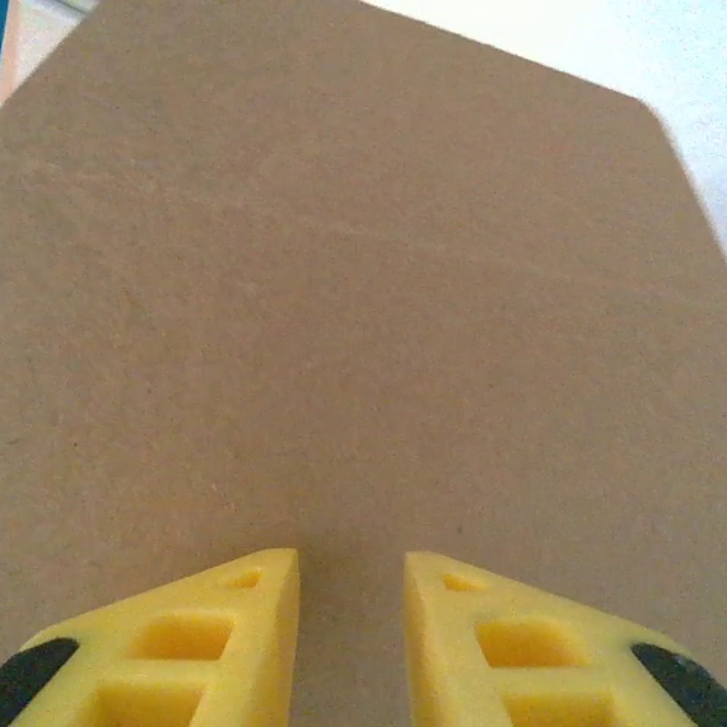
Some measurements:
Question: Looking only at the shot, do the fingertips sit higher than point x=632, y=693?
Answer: yes

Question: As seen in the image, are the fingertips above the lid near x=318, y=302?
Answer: no

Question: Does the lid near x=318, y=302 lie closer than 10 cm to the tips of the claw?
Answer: yes

